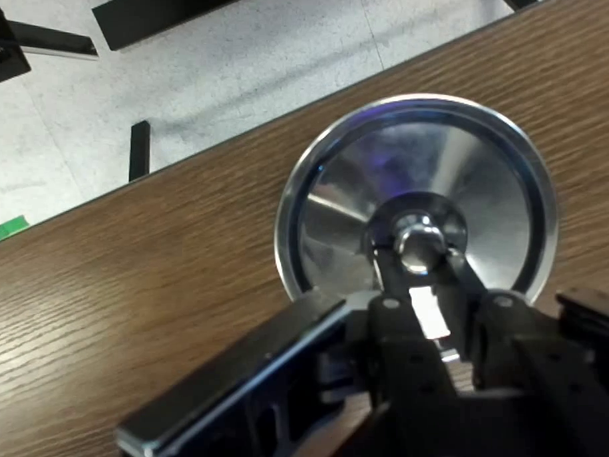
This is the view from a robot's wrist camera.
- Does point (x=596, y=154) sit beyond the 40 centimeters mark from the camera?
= No
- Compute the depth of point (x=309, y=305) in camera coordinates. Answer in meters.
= 0.123
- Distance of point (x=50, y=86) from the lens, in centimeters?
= 89.7
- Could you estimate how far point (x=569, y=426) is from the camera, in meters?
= 0.074
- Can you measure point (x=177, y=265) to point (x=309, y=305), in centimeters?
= 12.5
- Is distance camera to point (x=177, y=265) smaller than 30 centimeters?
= Yes
